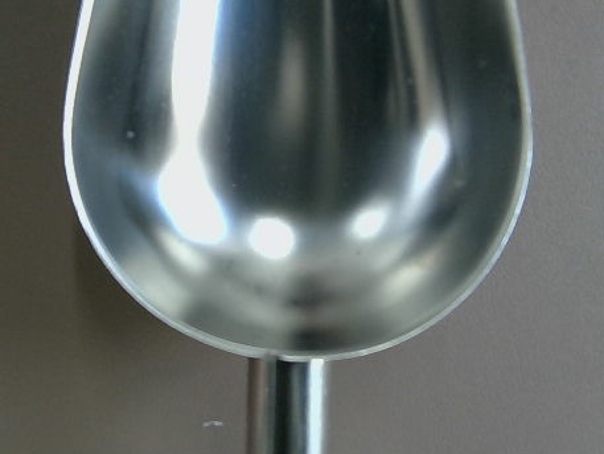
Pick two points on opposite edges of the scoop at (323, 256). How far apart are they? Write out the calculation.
Actual size ≈ 8.6 cm
Edges: (101, 256), (497, 256)
Size in the image = 497 - 101 = 396 px
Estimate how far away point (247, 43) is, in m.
0.148
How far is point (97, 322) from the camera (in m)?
0.177
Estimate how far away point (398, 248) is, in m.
0.138
